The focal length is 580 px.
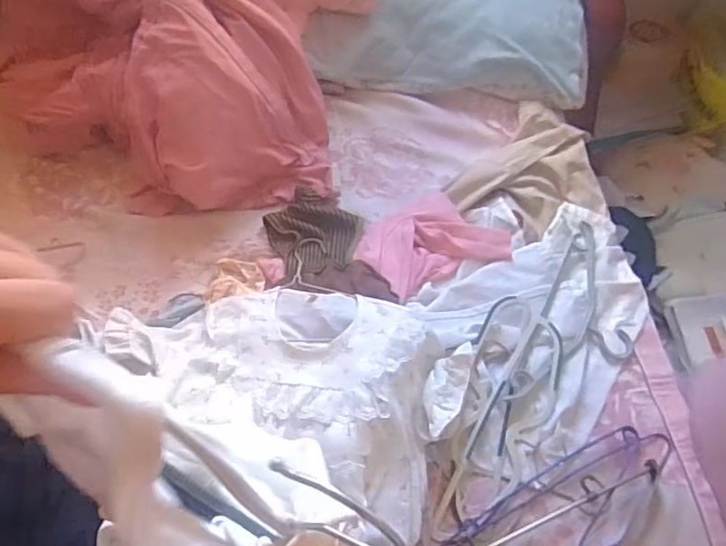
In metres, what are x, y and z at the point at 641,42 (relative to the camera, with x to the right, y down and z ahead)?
(0.754, -0.627, 1.696)

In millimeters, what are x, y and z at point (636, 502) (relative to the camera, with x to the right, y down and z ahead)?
(419, 356, 934)

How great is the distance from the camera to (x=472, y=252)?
1094 millimetres

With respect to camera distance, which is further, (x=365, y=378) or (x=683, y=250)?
(x=683, y=250)

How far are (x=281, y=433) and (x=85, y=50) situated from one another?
0.838 meters

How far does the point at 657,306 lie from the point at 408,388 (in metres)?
0.824

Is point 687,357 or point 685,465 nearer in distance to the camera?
point 685,465

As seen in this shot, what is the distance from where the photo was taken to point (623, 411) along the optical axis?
39.93 inches

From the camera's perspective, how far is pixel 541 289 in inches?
42.61

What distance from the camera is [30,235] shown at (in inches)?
43.79

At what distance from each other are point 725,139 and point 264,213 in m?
1.241

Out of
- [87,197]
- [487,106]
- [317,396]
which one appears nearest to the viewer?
[317,396]

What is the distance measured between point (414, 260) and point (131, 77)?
1.962ft

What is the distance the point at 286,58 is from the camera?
3.668ft

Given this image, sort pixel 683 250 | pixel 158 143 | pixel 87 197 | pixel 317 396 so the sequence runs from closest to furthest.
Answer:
pixel 317 396
pixel 158 143
pixel 87 197
pixel 683 250

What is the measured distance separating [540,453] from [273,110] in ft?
2.516

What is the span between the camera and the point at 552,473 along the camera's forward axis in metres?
0.954

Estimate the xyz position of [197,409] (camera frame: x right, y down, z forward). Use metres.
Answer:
(-0.265, 0.217, 0.903)

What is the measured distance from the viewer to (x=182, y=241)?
44.12 inches

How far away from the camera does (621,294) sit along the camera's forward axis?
110.6cm

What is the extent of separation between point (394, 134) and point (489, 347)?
19.45 inches

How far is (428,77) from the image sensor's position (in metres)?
1.275

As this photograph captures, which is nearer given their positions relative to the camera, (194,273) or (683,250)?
(194,273)
